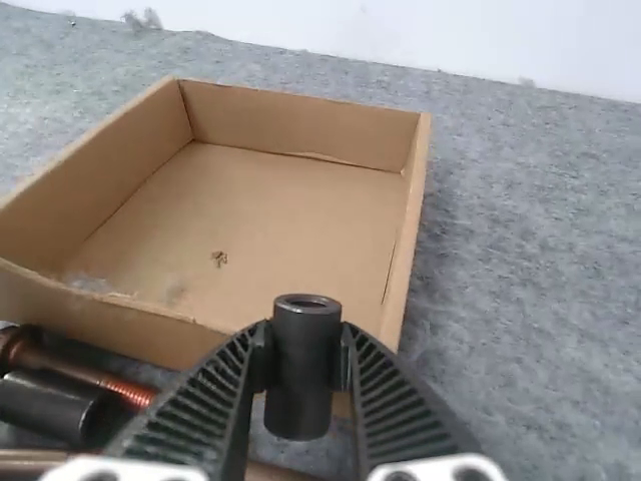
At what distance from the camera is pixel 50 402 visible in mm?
146

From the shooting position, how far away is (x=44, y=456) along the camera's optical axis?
13.9 cm

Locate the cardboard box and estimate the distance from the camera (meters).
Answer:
(301, 129), 0.262 meters

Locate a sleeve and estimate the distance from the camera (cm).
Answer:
[302, 385], 11.2 cm

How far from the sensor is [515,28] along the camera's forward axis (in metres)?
0.346

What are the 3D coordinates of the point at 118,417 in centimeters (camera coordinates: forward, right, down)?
(15.6, -7.3, 6.1)

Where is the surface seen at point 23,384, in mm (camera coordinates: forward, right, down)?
(149, -102, 47)

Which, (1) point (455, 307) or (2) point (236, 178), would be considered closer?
(1) point (455, 307)

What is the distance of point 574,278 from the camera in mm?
208

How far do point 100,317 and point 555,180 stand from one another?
0.245m

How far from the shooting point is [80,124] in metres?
0.309

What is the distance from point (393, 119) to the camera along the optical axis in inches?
9.55

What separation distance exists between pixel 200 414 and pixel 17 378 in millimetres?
104

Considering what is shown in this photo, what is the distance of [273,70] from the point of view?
378 millimetres

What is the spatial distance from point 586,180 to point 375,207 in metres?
0.130

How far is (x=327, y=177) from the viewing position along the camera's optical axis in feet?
0.855

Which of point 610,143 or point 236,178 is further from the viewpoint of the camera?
point 610,143

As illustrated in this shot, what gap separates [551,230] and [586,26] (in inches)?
7.61

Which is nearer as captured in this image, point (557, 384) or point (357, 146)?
point (557, 384)
